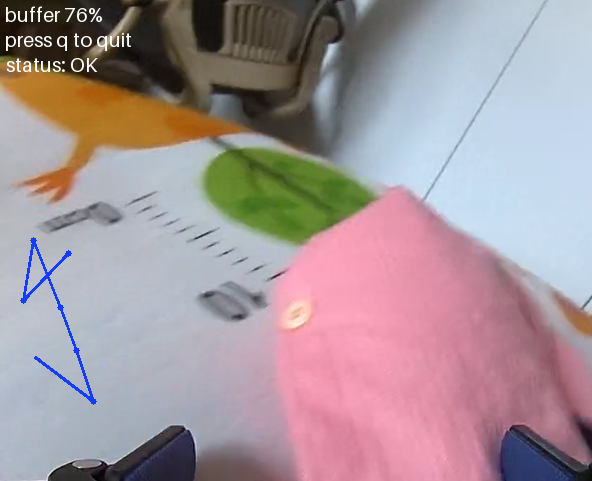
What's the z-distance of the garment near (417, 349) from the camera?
Roughly 16.1 centimetres from the viewpoint.
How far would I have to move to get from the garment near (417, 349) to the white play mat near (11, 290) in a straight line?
16.4 centimetres
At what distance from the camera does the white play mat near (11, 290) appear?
20.1 centimetres, roughly.
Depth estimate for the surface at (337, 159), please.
121.5 centimetres, roughly.
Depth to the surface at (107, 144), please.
Its depth is about 33.3 centimetres.
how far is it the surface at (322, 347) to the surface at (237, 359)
Best guess: 4.9 centimetres.
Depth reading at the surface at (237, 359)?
I'd say 20.3 centimetres.
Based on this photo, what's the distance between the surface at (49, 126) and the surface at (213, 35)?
About 61.4 centimetres.
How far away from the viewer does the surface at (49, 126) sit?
I'd say 32.7 centimetres.
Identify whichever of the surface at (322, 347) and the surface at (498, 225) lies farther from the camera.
The surface at (498, 225) is further away.
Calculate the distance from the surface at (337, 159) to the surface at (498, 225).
Looks like 46.5 centimetres.
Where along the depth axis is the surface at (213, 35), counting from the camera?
About 87.4 centimetres from the camera.
